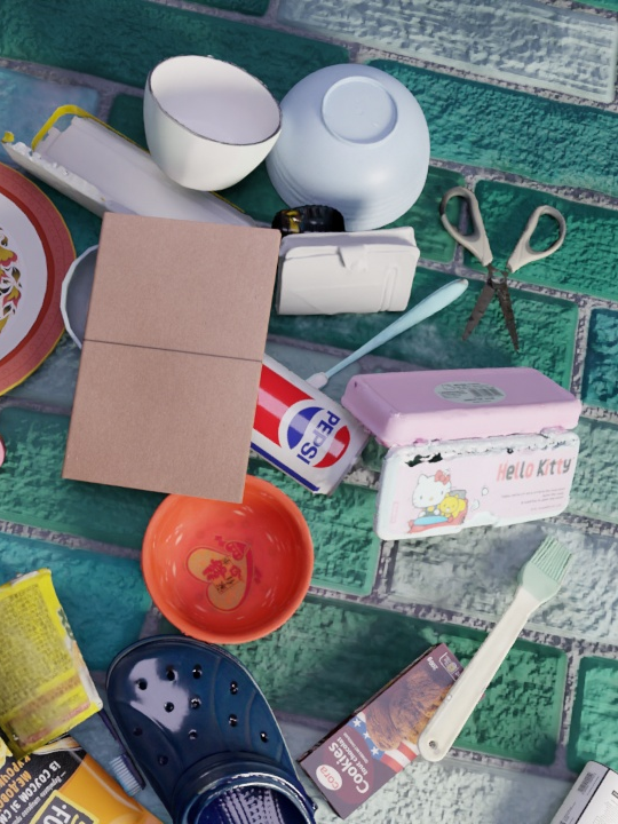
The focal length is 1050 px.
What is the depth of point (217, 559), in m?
0.788
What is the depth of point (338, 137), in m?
0.868
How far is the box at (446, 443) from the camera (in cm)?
83.0
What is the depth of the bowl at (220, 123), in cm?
88.1
